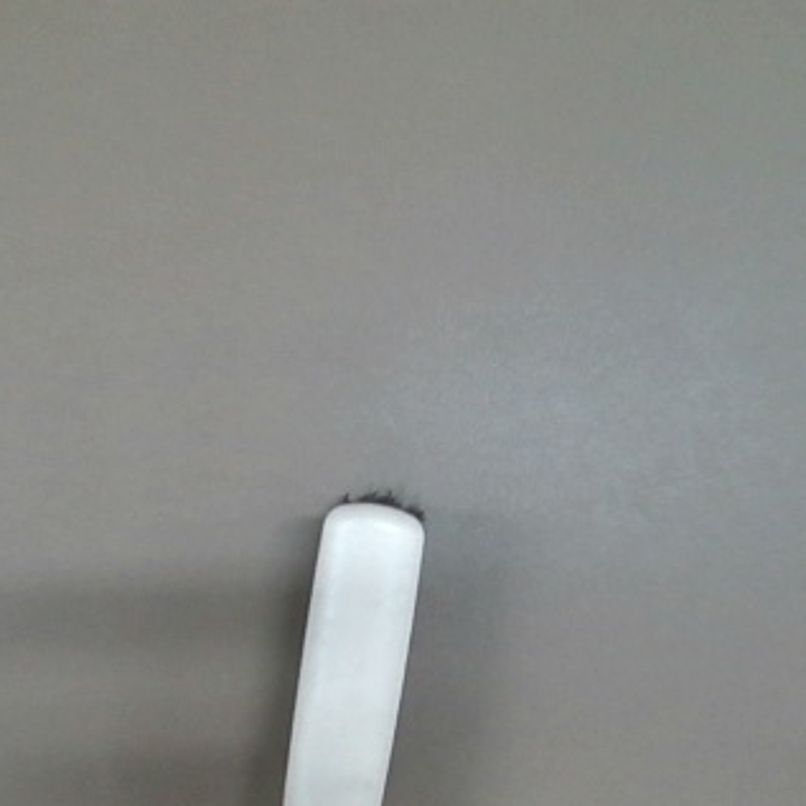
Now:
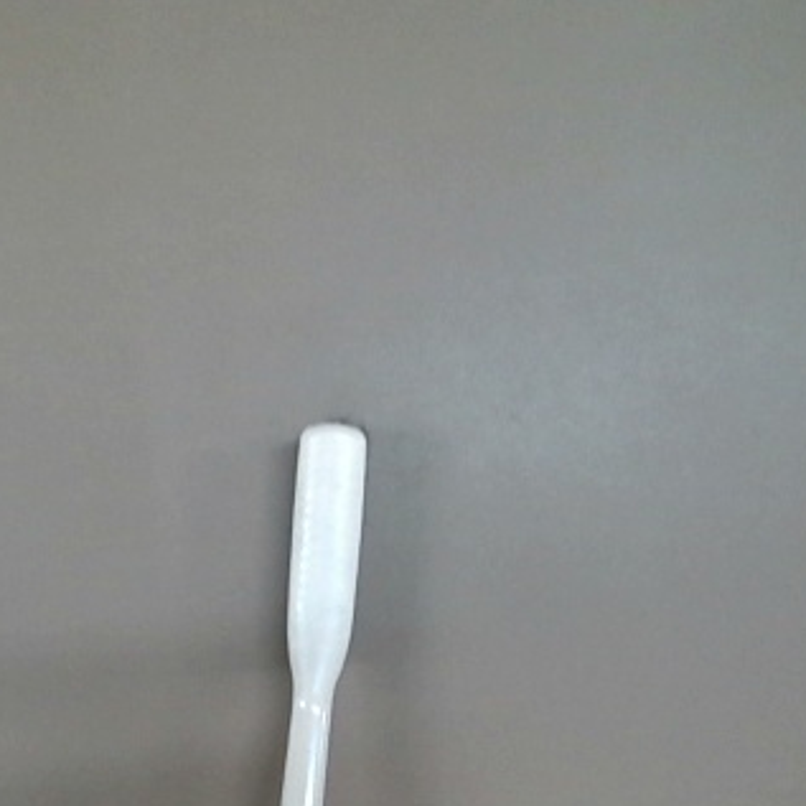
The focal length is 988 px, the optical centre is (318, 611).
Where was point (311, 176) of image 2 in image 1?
[371, 130]
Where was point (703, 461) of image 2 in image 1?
out of view
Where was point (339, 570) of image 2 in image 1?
[368, 728]
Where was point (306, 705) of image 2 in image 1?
out of view
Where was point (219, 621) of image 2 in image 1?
[190, 764]
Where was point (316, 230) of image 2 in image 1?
[372, 209]
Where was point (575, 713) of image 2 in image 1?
out of view
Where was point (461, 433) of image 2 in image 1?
[562, 524]
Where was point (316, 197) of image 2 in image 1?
[376, 161]
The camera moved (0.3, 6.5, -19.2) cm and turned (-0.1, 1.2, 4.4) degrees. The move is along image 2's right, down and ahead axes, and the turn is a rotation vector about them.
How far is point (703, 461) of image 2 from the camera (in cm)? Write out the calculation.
In image 1: out of view, so can't triangulate
Estimated depth ~ 59.7 cm
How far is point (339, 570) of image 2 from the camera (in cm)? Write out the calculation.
In image 1: (368, 728)
Lens distortion: small
With the camera's turn undone = (368, 728) rotated by (0.1, -1.2, -4.4) degrees = (356, 723)
Disparity in y = 723 - 570 = 153 px
Pixels from centre = 723 - 611 = 112 px
Depth = (focal length * move down - pixels from centre * move ahead) / disparity = (988 * 6.5 - 112 * (-19.2)) / 153 = (6422 - (-2150.4)) / 153 = 8572.4 / 153 = 56.0 cm
